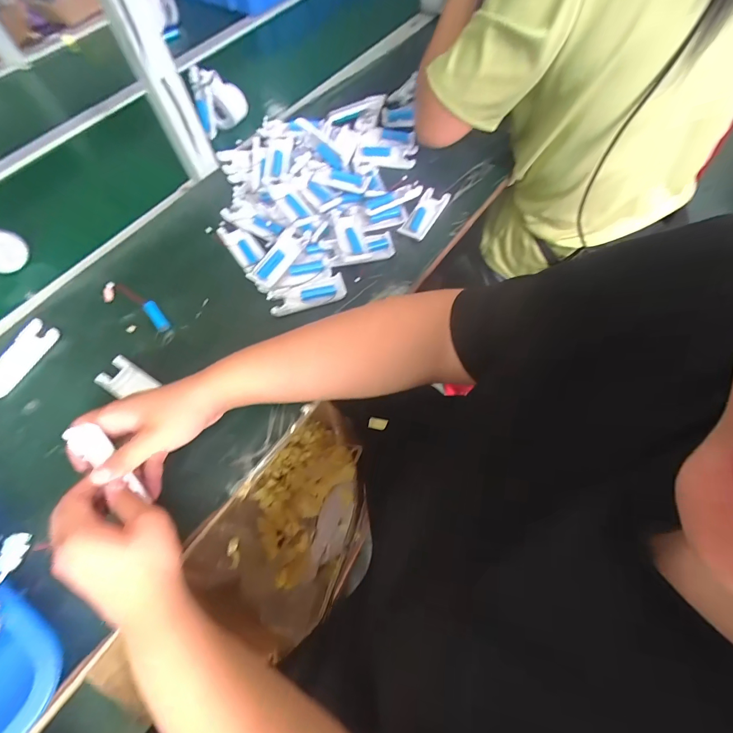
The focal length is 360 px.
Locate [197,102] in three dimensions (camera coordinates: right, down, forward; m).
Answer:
(-0.313, -0.488, 0.667)

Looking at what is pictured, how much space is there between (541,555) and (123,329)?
55.2 cm

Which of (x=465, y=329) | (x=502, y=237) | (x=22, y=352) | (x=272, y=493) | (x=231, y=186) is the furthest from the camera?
(x=272, y=493)

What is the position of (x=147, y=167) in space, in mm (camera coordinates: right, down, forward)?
(-669, -611, 1106)

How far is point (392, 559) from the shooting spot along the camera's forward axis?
575 millimetres

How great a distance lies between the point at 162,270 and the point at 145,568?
404 mm

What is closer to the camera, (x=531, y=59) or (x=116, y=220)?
(x=531, y=59)

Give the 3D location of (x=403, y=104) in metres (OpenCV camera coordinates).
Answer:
(0.069, -0.488, 0.674)

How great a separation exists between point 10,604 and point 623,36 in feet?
2.790

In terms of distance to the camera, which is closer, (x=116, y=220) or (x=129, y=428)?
(x=129, y=428)

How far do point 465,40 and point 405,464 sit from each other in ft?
1.928

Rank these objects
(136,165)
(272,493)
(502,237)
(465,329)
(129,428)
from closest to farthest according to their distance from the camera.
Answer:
1. (129,428)
2. (465,329)
3. (502,237)
4. (272,493)
5. (136,165)

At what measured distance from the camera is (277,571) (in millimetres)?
745

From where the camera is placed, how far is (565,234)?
60.5 centimetres

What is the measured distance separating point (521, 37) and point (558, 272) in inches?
11.27

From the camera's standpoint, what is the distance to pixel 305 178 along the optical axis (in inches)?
21.98

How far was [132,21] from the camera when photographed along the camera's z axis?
42.4cm

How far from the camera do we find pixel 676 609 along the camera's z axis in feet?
0.577

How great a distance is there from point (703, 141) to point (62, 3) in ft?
4.622

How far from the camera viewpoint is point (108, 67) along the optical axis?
89.0 cm

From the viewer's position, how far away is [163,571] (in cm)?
30.2

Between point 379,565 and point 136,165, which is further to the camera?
point 136,165

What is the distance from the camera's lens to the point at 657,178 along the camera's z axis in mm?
534
